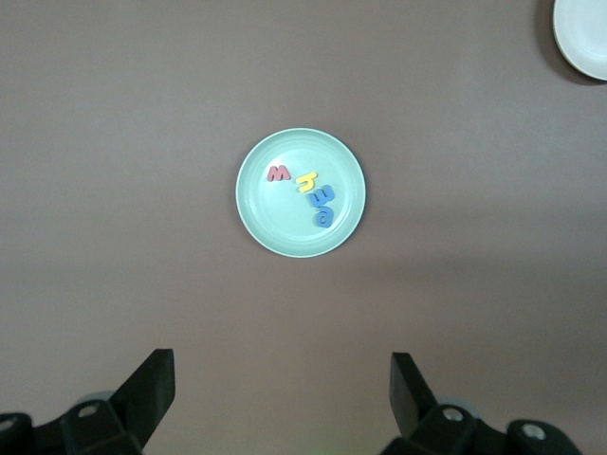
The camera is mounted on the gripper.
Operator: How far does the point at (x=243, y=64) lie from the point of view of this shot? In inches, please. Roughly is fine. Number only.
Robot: 22
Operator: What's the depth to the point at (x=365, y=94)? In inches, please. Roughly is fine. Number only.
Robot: 22
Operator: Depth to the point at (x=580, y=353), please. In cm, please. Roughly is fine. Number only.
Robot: 63
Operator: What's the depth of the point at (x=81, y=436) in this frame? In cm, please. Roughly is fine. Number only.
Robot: 9
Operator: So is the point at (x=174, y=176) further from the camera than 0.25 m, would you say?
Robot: yes
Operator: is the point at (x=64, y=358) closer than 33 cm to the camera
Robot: no
